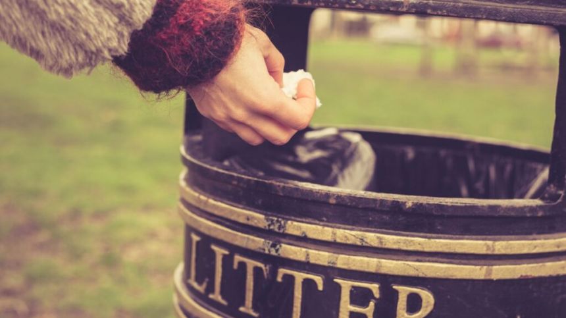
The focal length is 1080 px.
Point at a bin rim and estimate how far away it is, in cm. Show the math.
Location: (391, 199)
Edges: (185, 165), (562, 202)
Apparent span = sqrt((562 - 185)^2 + (202 - 165)^2) = 379 px
Physical span: about 43.1 cm
Distance from the camera = focal length * physical span / apparent span = 1080 * 43.1 / 379 = 122.8 cm
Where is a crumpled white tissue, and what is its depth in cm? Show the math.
Location: (294, 83)
Edges: (283, 75), (322, 103)
Apparent span = sqrt((322 - 283)^2 + (103 - 75)^2) = 48 px
Physical span: about 5.6 cm
Distance from the camera = focal length * physical span / apparent span = 1080 * 5.6 / 48 = 126.0 cm
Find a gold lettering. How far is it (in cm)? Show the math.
Location: (218, 273)
Edges: (218, 246), (218, 301)
Apparent span = 301 - 246 = 55 px
Physical span: about 6.9 cm
Distance from the camera = focal length * physical span / apparent span = 1080 * 6.9 / 55 = 135.5 cm
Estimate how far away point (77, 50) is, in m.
1.104
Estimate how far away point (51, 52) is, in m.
1.100
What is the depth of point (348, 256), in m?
1.228
